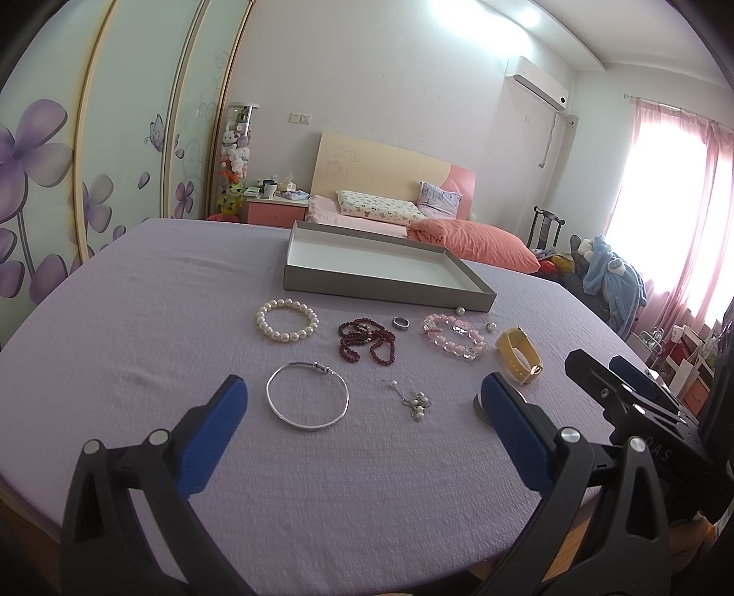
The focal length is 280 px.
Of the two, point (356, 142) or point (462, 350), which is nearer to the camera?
point (462, 350)

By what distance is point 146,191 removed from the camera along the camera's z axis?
1.029 metres

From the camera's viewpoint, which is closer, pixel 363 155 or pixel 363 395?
pixel 363 395

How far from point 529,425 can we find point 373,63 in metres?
2.615

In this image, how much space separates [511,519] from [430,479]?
78 mm

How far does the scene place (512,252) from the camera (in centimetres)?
141.3

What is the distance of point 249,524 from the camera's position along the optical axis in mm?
118

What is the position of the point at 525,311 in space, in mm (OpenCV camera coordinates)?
(312, 25, 487)

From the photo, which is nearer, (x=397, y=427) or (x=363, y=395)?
(x=397, y=427)

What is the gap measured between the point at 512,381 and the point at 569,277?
7.087 ft

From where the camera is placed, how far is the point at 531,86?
1842 mm

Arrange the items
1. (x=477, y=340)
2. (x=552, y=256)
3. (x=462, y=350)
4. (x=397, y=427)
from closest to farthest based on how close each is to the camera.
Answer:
(x=397, y=427), (x=462, y=350), (x=477, y=340), (x=552, y=256)

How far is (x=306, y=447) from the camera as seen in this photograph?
0.180m

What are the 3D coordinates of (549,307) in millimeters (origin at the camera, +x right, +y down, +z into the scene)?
(422, 18, 549)

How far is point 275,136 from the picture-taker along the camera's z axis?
1931 millimetres

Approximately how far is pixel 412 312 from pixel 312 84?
2.288 m

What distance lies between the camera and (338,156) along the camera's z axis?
6.797 feet

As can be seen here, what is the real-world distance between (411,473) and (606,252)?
2186 millimetres

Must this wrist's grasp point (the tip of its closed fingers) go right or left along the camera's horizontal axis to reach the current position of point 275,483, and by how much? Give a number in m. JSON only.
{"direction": "left", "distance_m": 0.058}

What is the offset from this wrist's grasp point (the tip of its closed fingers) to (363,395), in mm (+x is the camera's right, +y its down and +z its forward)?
(-2, 49, 106)

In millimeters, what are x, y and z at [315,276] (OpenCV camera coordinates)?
(-63, -29, 352)

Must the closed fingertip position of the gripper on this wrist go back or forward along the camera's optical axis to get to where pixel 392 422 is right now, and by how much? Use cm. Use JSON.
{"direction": "forward", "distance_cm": 8.6}

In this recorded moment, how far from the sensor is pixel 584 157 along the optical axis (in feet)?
6.765

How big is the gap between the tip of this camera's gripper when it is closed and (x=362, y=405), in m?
0.111

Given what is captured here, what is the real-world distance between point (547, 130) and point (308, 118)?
8.484 feet

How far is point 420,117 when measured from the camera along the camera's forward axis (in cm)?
206.8

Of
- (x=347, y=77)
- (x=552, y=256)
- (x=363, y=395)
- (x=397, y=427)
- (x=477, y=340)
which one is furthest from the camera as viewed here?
(x=552, y=256)
